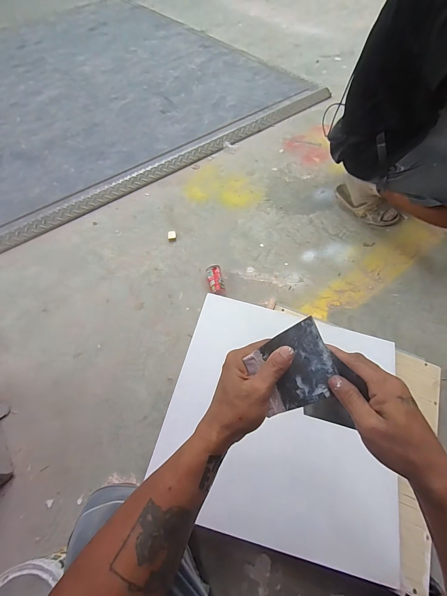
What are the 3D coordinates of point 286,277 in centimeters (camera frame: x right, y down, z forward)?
(23.0, -7.3, 105.2)

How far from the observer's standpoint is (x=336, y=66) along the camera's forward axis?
189.1 cm

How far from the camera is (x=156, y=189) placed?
1366mm

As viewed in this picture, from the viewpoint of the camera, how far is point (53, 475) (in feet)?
2.481

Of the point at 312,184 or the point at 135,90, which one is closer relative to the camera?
the point at 312,184

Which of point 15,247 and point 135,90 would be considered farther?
point 135,90

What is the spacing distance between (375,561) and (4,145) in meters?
2.244

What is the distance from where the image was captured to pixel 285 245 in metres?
1.131

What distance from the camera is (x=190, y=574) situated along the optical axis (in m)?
0.360

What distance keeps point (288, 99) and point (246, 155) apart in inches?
19.99

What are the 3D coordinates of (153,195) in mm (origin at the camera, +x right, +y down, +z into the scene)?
(-325, -478, 1346)

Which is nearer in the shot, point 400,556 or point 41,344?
point 400,556

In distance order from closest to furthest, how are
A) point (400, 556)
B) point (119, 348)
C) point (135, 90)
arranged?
point (400, 556) → point (119, 348) → point (135, 90)

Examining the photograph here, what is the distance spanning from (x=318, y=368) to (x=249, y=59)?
2249 millimetres

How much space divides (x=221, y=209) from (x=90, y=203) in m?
0.598

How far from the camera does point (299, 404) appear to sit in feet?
1.136

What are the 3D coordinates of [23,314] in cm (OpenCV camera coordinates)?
(-73.3, 5.9, 105.9)

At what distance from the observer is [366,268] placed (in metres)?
1.048

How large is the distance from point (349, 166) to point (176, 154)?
2.729 feet

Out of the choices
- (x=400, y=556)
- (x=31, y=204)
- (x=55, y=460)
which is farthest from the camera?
(x=31, y=204)

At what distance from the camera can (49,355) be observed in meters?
0.954

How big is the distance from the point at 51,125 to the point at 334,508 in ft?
7.030

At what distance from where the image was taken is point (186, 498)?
0.296m
